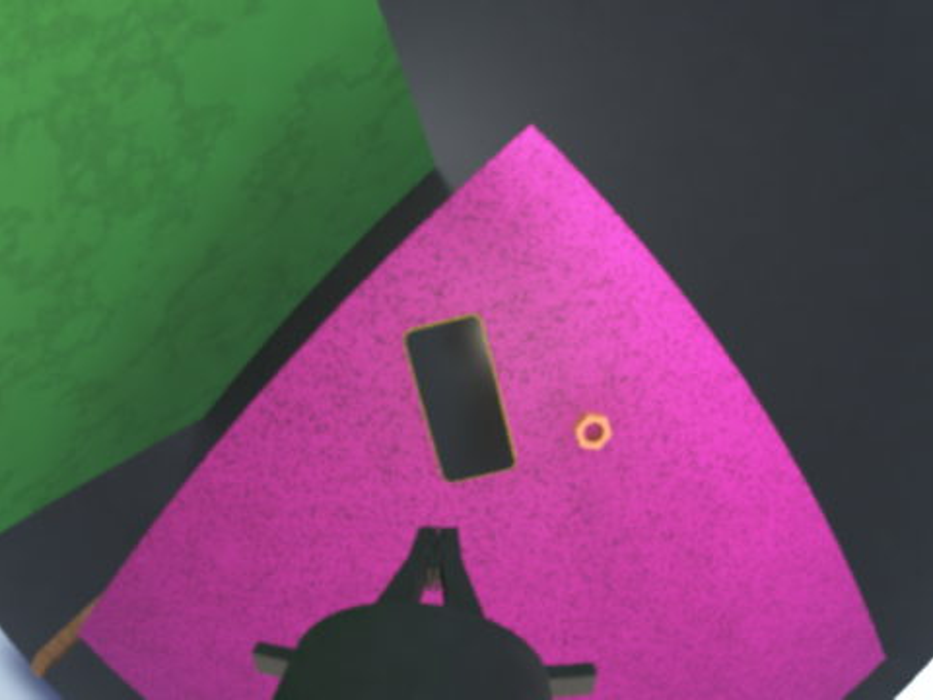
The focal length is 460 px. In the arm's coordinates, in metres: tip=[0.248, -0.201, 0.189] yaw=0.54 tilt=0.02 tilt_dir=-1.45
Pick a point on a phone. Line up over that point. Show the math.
Phone: pixel (461, 397)
Spot straight below the gripper: (460, 389)
Gap right in the image ≈ 0.001 m
Gap up in the image ≈ -0.008 m
Image right, in the arm's axes = (cos(yaw), sin(yaw)) = (cos(0.54), sin(0.54)) = (0.858, 0.514)
Image up, in the arm's axes = (-sin(yaw), cos(yaw)) = (-0.514, 0.858)
Move = gap right × image right + gap up × image up = 0.001 × (0.858, 0.514) + (-0.008) × (-0.514, 0.858) = (0.005, -0.006) m
New position = tip + move = (0.248, -0.201) + (0.005, -0.006) = (0.253, -0.207) m
Length of the move = √(0.005² + (-0.006)²) = 0.008 m
Lined up already (within 0.02 m)? 0.008 < 0.02, so yes
